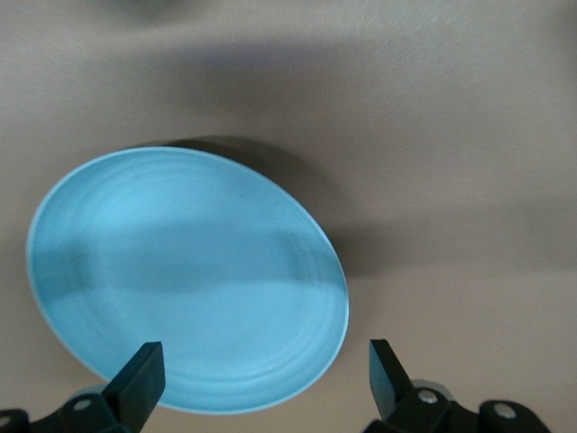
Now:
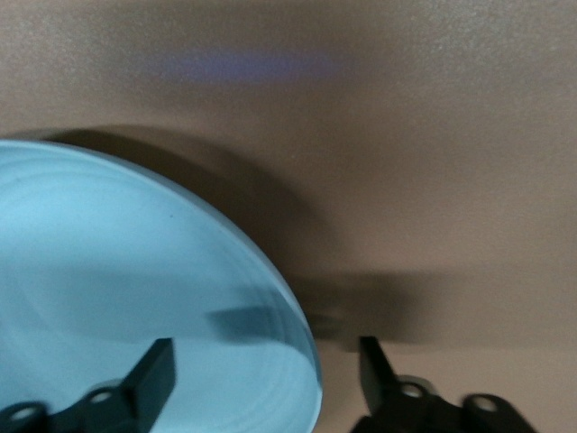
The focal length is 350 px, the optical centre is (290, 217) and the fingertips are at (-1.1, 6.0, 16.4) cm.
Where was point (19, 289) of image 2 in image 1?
[125, 259]
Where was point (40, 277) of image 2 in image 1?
[142, 249]
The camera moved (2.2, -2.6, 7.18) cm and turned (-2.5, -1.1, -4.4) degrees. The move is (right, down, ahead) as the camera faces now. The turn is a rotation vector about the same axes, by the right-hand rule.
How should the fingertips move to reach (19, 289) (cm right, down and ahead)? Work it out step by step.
Same point in image 1: (125, 259)
Lens distortion: small
With the camera's turn undone = (125, 259) rotated by (2.5, 1.1, 4.4) degrees = (132, 231)
Shift in x = 132 - 19 = 113 px
Pixels from centre = 132 - 290 = -158 px
Depth = (focal length · move right - pixels from centre · move ahead) / shift = (350 · 2.2 - (-158) · 7.18) / 113 = (770 - (-1134.44)) / 113 = 1904.44 / 113 = 16.9 cm
Right of the camera ≈ -13.3 cm
Down from the camera ≈ 3.5 cm
From the fingertips = (right, down, depth) - fingertips = (-13.3, 3.5, 16.9) - (-1.1, 6.0, 16.4) = (-12.2, -2.5, 0.5) cm
Between the fingers? no
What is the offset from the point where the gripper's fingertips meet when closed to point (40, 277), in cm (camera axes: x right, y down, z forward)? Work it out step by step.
Same point in image 1: (142, 249)
Lens distortion: small
With the camera's turn undone = (142, 249) rotated by (2.5, 1.1, 4.4) degrees = (149, 222)
Shift in x = 149 - 40 = 109 px
Pixels from centre = 149 - 290 = -141 px
Depth = (focal length · move right - pixels from centre · move ahead) / shift = (350 · 2.2 - (-141) · 7.18) / 109 = (770 - (-1012.38)) / 109 = 1782.38 / 109 = 16.4 cm
Right of the camera ≈ -11.9 cm
Down from the camera ≈ 2.8 cm
From the fingertips = (right, down, depth) - fingertips = (-11.9, 2.8, 16.4) - (-1.1, 6.0, 16.4) = (-10.8, -3.2, 0.0) cm
Between the fingers? no
